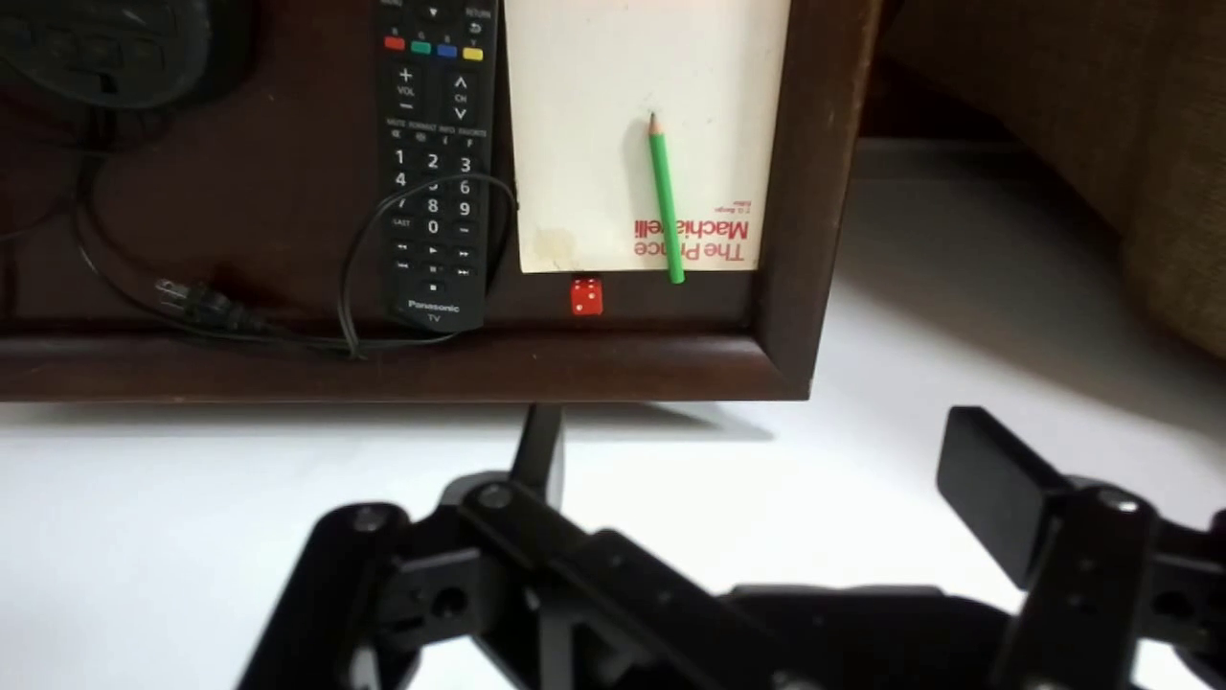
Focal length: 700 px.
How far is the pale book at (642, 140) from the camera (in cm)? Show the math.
True size ≈ 12.4 cm
Opposite edges: (513, 140), (771, 140)
Apparent size = 771 - 513 = 258 px
Distance = focal length · true size / apparent size = 700 · 12.4 / 258 = 33.6 cm
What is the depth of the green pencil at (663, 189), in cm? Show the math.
True size ≈ 8.6 cm
Opposite edges: (652, 113), (678, 284)
Apparent size = √((678 - 652)² + (284 - 113)²) = 173 px
Distance = focal length · true size / apparent size = 700 · 8.6 / 173 = 34.8 cm
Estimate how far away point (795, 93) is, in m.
0.321
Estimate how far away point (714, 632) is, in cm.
7.7
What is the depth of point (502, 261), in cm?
36.9
